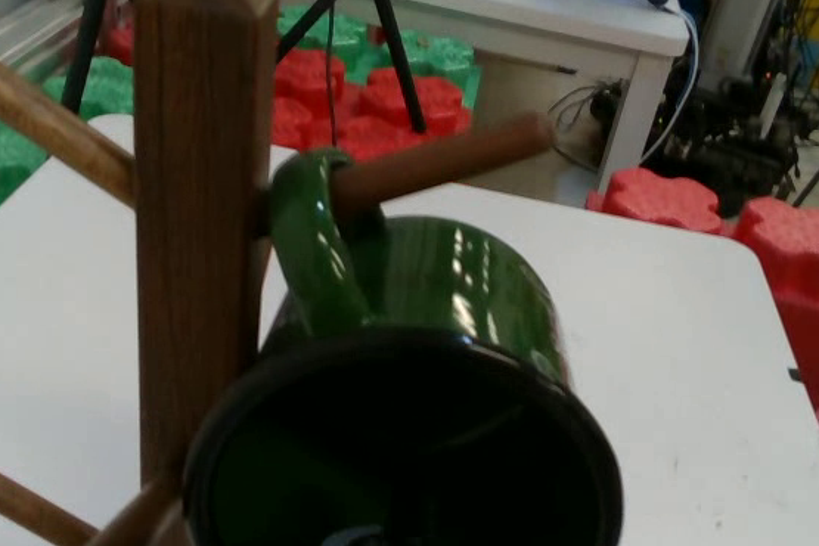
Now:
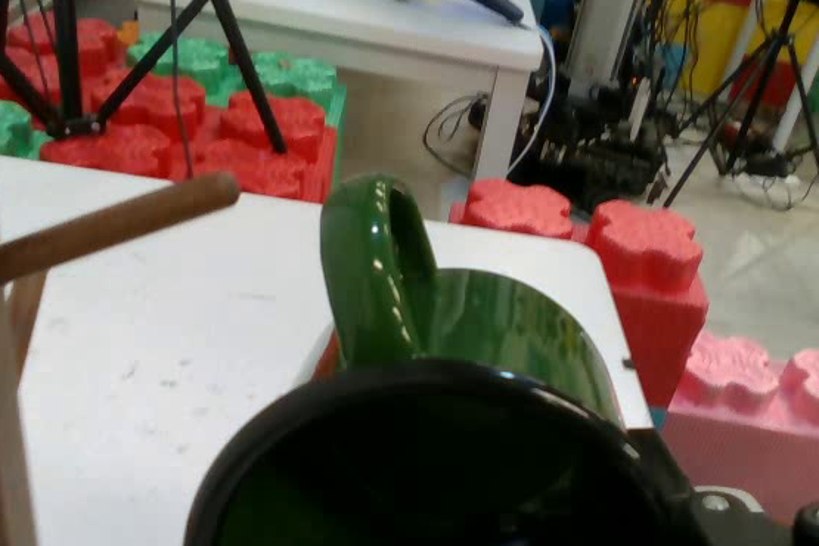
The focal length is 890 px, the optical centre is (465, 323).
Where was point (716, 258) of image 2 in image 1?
out of view
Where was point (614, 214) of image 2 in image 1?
[766, 212]
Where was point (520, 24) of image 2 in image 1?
[664, 8]
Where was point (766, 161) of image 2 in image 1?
out of view
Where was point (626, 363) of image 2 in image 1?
[793, 374]
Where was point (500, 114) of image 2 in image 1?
[638, 101]
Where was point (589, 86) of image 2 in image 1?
[720, 79]
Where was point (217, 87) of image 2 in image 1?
[354, 64]
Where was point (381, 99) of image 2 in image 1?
[499, 85]
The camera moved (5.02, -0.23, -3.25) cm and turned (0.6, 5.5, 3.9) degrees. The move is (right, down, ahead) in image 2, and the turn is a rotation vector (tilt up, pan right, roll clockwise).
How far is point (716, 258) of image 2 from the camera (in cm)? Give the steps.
In image 1: out of view, so can't triangulate
Depth by eye: about 225.1 cm
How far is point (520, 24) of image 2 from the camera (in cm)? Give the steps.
In image 1: (664, 8)
Lens distortion: small
Corrected for the turn = (664, 8) rotated by (-0.6, -5.5, -3.9) degrees = (554, 14)
Parallax in x = 554 - 520 = 34 px
Pixels from centre = 554 - 465 = 89 px
Depth = (focal length * move right - pixels from centre * move ahead) / parallax = (890 * 5.02 - 89 * (-3.25)) / 34 = (4467.8 - (-289.25)) / 34 = 4757.05 / 34 = 139.9 cm
